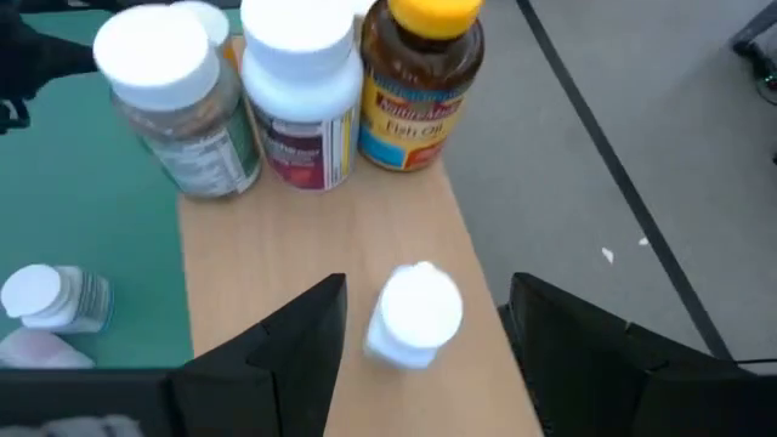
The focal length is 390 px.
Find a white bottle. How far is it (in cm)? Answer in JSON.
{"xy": [57, 296], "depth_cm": 29.5}
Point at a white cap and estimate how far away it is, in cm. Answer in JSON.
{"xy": [154, 55], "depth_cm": 17.9}
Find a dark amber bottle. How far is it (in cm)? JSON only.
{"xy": [421, 37], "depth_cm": 20.4}
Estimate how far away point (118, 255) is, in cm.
39.5
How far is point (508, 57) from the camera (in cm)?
173.5
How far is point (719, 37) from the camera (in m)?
2.02
